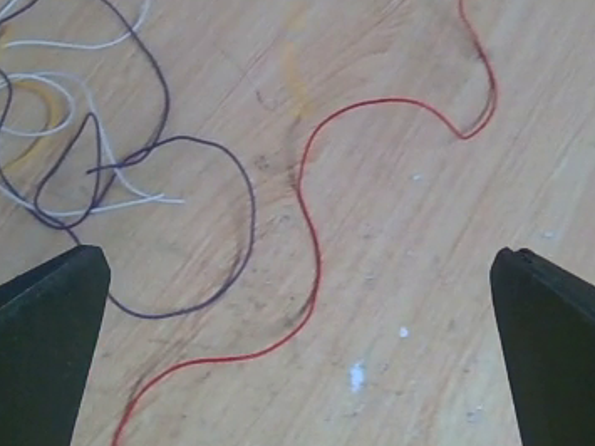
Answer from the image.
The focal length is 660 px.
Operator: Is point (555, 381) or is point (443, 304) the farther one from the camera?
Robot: Point (443, 304) is more distant.
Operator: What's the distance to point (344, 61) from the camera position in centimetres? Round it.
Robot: Approximately 41 centimetres.
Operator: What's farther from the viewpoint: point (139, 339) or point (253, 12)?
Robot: Probably point (253, 12).
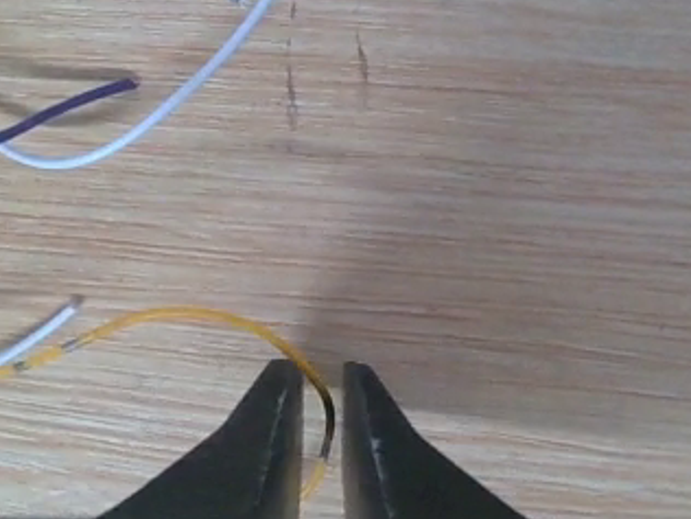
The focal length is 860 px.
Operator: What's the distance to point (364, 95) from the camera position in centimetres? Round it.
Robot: Approximately 15 centimetres.
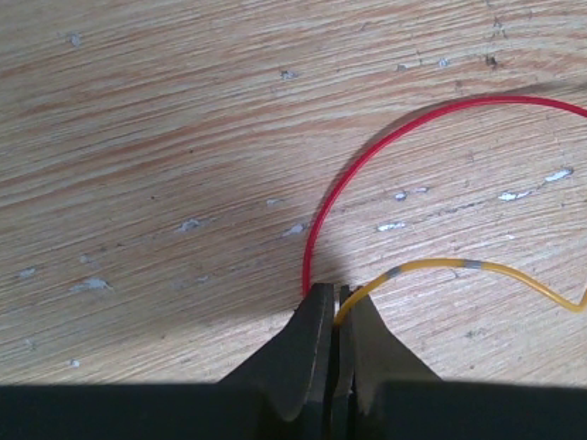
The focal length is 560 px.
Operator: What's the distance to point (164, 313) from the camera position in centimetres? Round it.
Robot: Approximately 14 centimetres.
